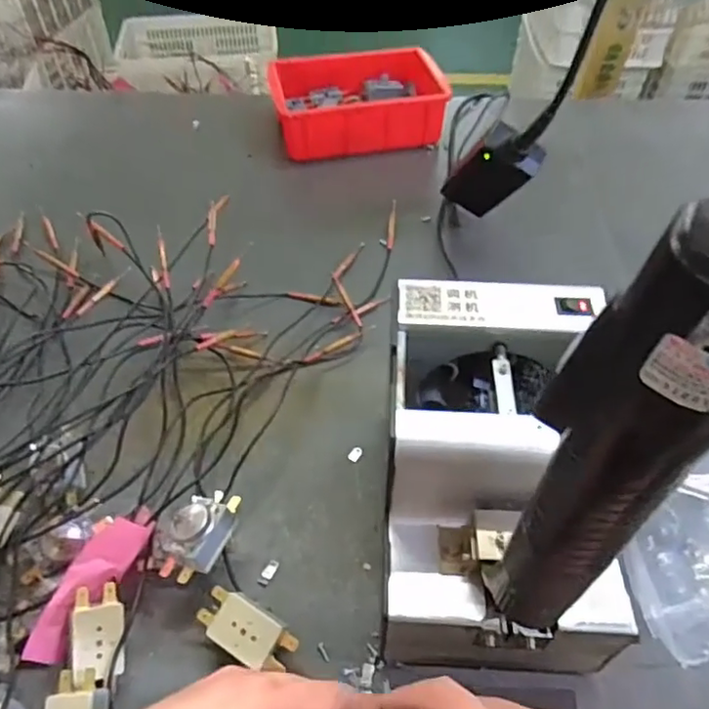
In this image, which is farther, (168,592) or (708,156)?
(708,156)

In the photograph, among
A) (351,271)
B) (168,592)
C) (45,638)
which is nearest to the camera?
(45,638)

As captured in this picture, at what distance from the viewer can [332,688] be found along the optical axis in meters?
0.271

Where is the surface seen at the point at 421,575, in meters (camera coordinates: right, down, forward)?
(0.035, 0.115, 0.309)

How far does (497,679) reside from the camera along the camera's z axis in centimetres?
34.8

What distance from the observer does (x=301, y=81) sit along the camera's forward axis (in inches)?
29.05

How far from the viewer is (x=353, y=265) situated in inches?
22.83

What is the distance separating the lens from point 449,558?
0.312 metres

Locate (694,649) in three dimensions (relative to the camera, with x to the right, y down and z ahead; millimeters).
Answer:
(204, 177, 355)

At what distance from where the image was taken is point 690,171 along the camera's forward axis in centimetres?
75.6

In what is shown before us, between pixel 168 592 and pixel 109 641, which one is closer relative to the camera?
pixel 109 641

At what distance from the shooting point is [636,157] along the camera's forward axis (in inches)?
31.32

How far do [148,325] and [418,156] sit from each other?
40.0 centimetres

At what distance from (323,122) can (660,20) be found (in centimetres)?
146.3

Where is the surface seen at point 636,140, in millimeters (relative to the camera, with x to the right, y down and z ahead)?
(376, -286, 792)

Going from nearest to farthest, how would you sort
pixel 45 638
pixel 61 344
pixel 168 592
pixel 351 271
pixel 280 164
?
pixel 45 638 → pixel 168 592 → pixel 61 344 → pixel 351 271 → pixel 280 164

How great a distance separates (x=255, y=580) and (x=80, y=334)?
0.930 feet

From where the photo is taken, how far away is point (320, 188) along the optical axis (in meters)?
0.697

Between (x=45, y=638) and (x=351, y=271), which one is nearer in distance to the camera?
(x=45, y=638)

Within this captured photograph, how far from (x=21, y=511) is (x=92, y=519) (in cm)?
4.3

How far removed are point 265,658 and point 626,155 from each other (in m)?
0.767

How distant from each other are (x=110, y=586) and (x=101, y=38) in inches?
90.23

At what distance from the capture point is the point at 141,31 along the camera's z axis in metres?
2.032
